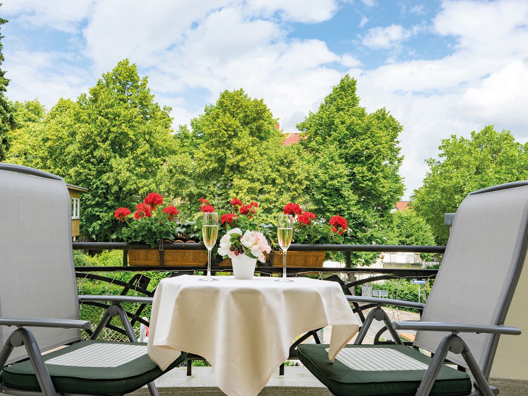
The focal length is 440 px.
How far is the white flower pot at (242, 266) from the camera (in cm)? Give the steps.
Opposite edges: (231, 261), (257, 261)
Real size ≈ 9.7 cm
Size in the image = 257 − 231 = 26 px
Distance from the camera = focal length × real size / size in the image = 440 × 9.7 / 26 = 164.2 cm
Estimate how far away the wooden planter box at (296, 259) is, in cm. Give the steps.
Opposite edges: (266, 257), (325, 257)
Real size ≈ 35.9 cm
Size in the image = 325 − 266 = 59 px
Distance from the camera = focal length × real size / size in the image = 440 × 35.9 / 59 = 267.7 cm
